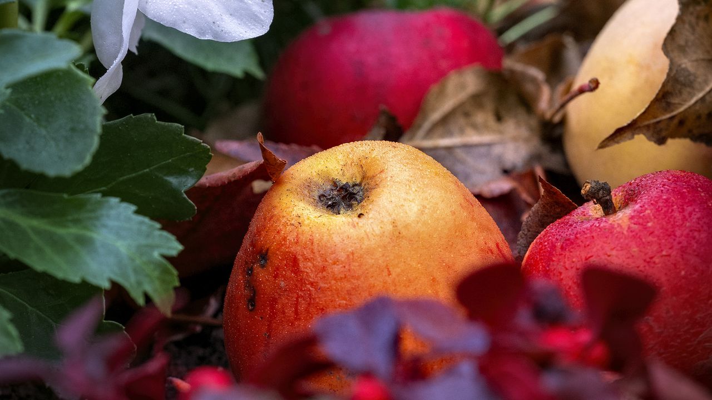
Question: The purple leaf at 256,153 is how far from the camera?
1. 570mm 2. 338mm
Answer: 2.

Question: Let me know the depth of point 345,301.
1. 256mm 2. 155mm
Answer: 1.

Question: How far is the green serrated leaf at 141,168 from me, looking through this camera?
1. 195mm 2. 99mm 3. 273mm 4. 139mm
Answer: 3.

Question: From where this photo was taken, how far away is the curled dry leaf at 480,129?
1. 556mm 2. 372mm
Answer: 2.

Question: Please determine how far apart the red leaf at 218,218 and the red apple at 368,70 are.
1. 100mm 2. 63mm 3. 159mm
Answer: 1.

